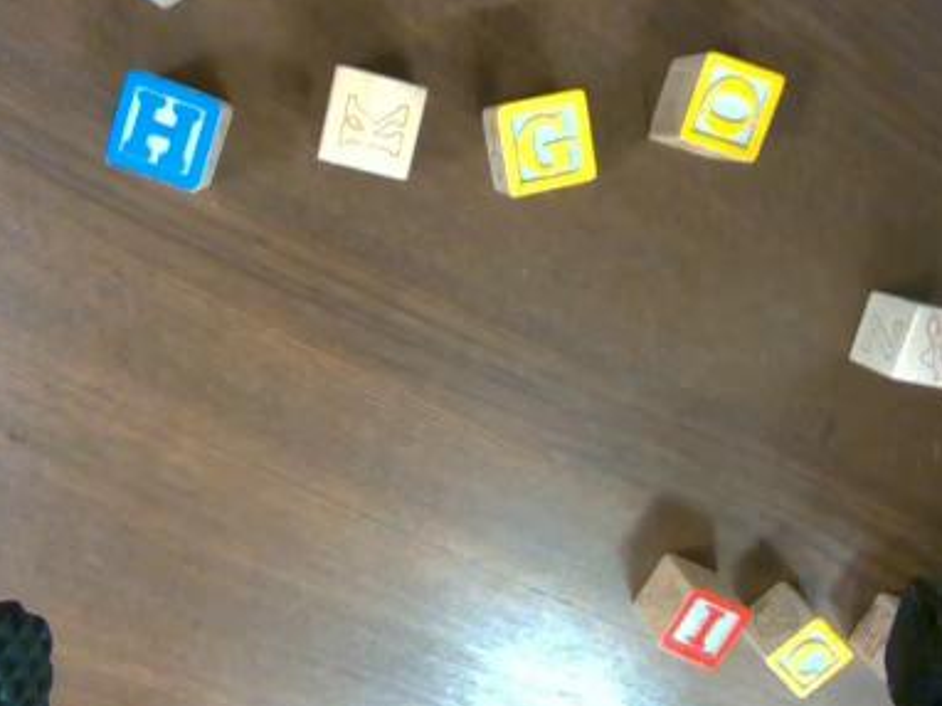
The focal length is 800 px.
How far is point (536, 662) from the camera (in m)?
0.36
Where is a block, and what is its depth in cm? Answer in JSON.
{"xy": [173, 122], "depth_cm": 25.2}
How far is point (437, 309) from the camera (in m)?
0.31
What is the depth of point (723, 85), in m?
0.27
